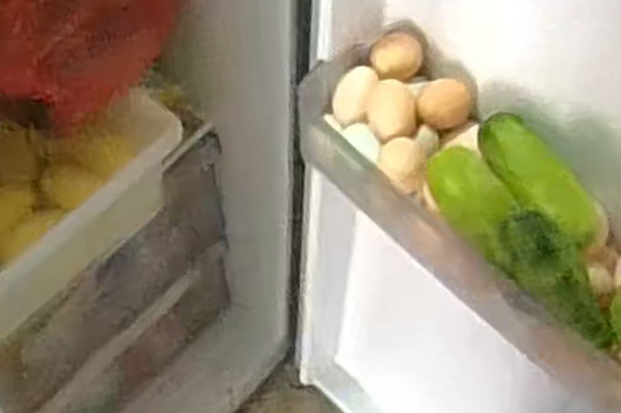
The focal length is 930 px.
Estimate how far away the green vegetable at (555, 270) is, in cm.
66.1
